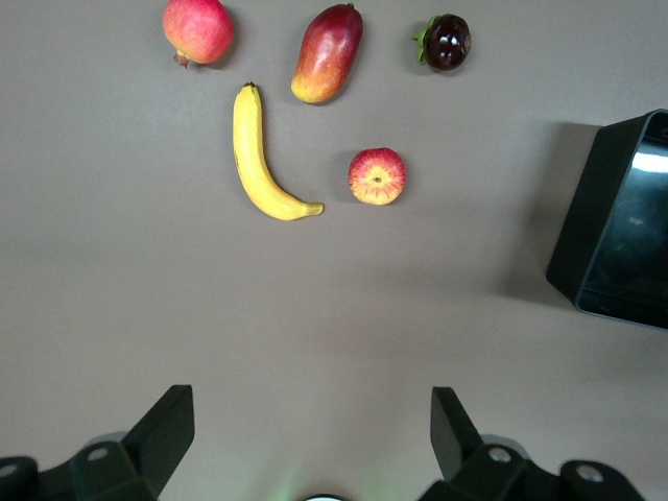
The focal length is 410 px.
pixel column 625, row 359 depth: 61.9 centimetres.
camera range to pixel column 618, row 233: 57.2 centimetres.
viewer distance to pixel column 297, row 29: 52.5 centimetres.
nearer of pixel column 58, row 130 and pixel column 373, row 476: Pixel column 58, row 130.
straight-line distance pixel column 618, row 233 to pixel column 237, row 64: 58.1 centimetres.
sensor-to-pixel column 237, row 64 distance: 53.8 centimetres.
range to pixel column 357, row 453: 67.7 centimetres.
